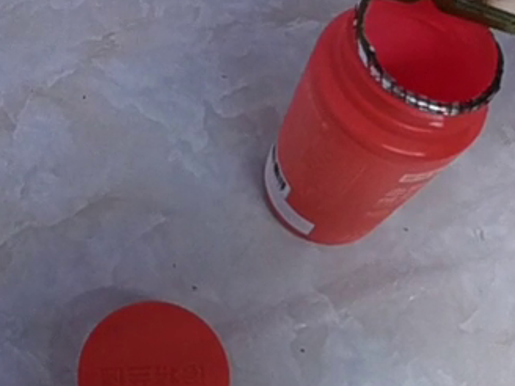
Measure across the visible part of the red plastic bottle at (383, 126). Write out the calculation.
True span ≈ 4.8 cm
Opposite edges: (297, 88), (455, 158)
Span in the image = sqrt((455 - 297)^2 + (158 - 88)^2) = 173 px
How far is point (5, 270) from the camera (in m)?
0.187
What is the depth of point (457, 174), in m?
0.245
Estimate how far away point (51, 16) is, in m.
0.219
